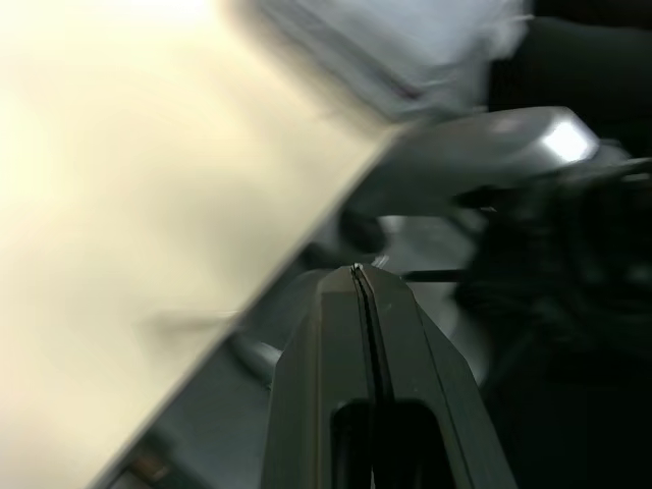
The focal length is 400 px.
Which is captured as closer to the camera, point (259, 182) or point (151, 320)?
point (151, 320)

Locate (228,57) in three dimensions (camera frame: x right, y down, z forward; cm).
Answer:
(-4.7, -9.0, 19.2)

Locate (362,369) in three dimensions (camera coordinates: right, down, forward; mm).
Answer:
(6, 20, 62)

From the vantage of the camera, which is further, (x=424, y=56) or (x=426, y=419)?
(x=424, y=56)

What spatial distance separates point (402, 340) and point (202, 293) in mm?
116

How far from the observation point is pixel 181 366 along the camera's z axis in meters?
0.15

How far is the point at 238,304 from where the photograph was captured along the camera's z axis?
168mm

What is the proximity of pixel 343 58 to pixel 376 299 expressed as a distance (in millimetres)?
169

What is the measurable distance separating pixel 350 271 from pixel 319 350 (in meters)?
0.03

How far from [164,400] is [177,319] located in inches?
1.21

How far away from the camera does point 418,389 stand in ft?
0.20

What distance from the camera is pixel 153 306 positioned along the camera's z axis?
155 mm

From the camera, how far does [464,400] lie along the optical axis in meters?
0.06

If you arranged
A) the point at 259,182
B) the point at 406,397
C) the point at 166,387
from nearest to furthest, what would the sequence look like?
the point at 406,397 < the point at 166,387 < the point at 259,182

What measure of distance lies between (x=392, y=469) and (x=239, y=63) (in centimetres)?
18.8

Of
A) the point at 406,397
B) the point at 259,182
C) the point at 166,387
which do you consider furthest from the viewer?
the point at 259,182

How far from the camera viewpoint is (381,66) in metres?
0.20

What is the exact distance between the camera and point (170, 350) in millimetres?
155

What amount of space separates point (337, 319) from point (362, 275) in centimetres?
1.6

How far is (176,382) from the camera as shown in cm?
15.4

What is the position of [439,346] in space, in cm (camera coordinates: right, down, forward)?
(1.9, 1.8, 6.8)

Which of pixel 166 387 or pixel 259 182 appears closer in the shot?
pixel 166 387

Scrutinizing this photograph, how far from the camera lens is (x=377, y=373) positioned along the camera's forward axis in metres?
0.06
